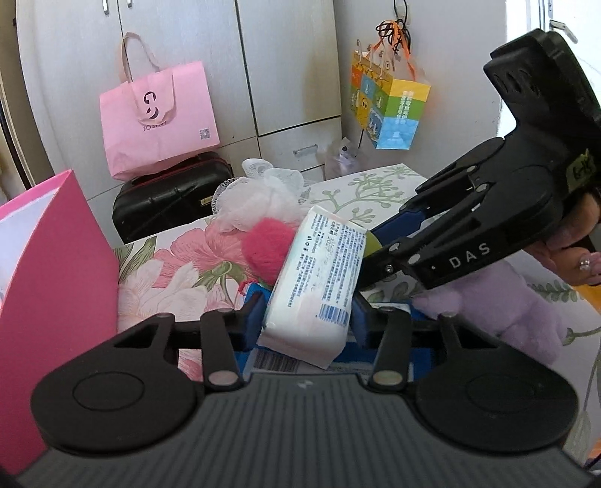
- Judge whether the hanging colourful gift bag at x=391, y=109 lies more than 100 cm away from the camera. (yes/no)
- No
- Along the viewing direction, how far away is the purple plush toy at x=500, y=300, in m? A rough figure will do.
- 0.14 m
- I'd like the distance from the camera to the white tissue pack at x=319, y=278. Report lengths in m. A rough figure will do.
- 0.14 m
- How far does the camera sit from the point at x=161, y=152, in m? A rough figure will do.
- 0.64 m
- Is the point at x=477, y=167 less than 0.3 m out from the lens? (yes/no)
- Yes
